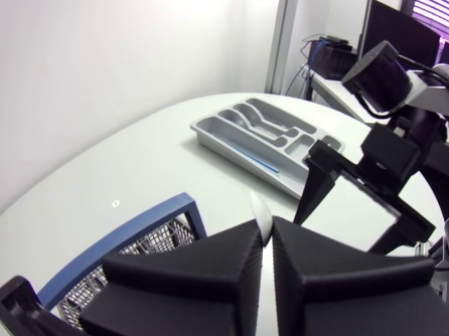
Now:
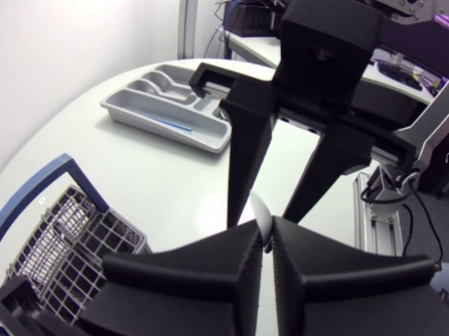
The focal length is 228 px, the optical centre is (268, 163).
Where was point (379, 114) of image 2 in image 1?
[442, 172]
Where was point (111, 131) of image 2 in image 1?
[196, 153]
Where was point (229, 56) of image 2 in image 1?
[309, 95]
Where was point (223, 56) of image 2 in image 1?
[305, 95]
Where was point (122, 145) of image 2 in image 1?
[208, 171]
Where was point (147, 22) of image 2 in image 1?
[238, 49]
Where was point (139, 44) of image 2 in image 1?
[227, 69]
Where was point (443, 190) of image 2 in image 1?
out of view
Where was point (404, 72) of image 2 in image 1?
out of view
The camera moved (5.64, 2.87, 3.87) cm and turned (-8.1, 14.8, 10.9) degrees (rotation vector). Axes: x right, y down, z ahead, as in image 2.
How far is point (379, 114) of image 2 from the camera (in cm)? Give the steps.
In image 1: (442, 172)
Lens distortion: too large to triangulate
Estimated depth ~ 203.8 cm
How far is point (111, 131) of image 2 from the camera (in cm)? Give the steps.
In image 1: (196, 153)
Lens distortion: too large to triangulate
Estimated depth ~ 46.8 cm
